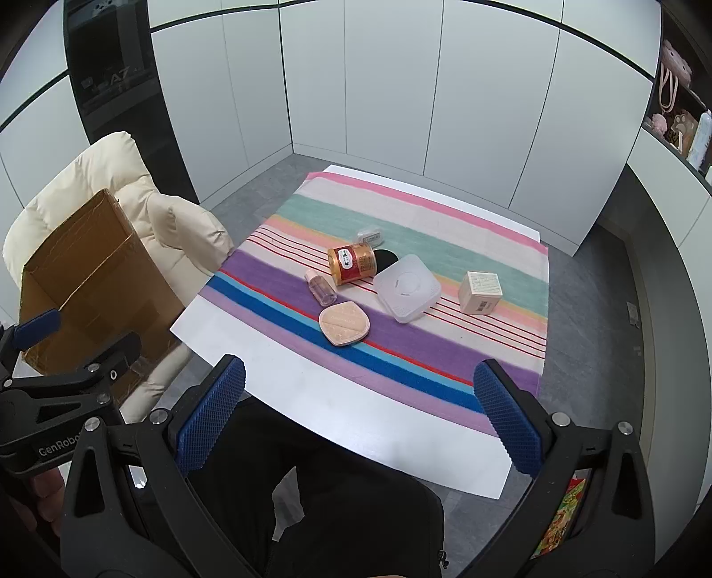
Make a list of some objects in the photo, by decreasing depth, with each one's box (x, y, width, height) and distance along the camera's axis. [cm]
black round lid: [374, 249, 24, 24]; 45.3 cm
clear plastic bottle: [304, 269, 33, 38]; 39.8 cm
orange canister: [327, 243, 49, 42]; 39.3 cm
translucent plastic container: [373, 254, 69, 69]; 38.0 cm
white small box: [458, 271, 45, 44]; 35.8 cm
striped tablecloth: [200, 173, 348, 262]; 34.7 cm

